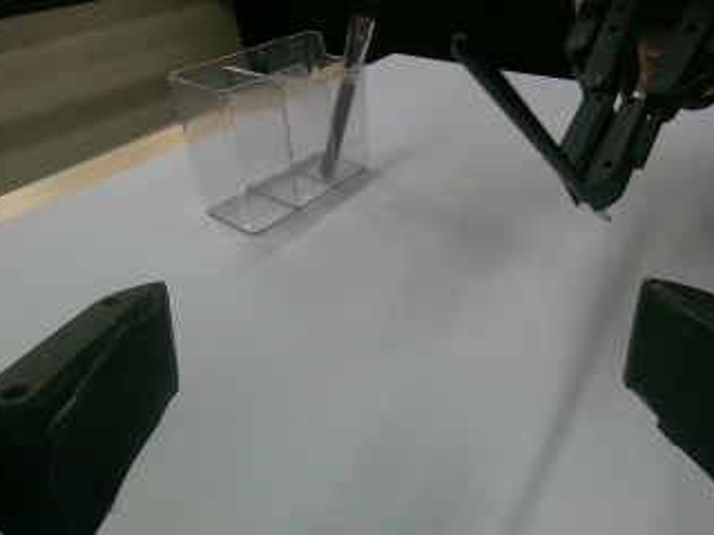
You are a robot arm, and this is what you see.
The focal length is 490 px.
the holder near (268, 132) width, estimated - 12.9 cm
distance between the pen near (338, 121) and the holder near (268, 132) - 6.3 cm
the holder near (268, 132) camera distance - 30.5 cm
